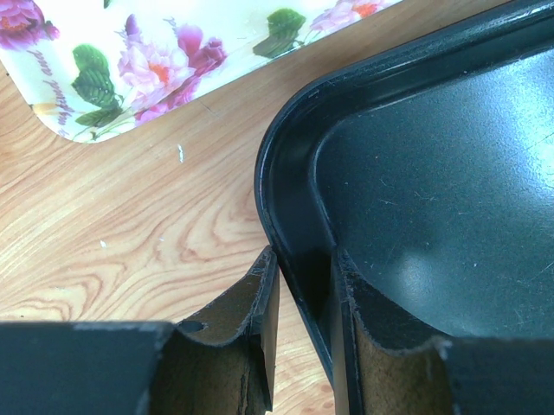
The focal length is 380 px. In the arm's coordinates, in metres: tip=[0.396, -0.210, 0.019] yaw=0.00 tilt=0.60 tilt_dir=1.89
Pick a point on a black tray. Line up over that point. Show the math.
Black tray: at (462, 185)
Spot straight below the gripper: (306, 254)
Gap right in the image ≈ 0.056 m
Gap up in the image ≈ 0.031 m
Image right, in the arm's axes = (cos(yaw), sin(yaw)) = (cos(0.00), sin(0.00)) = (1.000, 0.000)
Image up, in the arm's axes = (-sin(yaw), cos(yaw)) = (0.000, 1.000)
Move = gap right * image right + gap up * image up = 0.056 * (1.000, 0.000) + 0.031 * (0.000, 1.000) = (0.056, 0.031) m
New position = tip + move = (0.396, -0.210) + (0.056, 0.031) = (0.452, -0.179) m
Length of the move = sqrt(0.056^2 + 0.031^2) = 0.064 m
Lined up already (within 0.02 m)? 0.064 >= 0.02, so no
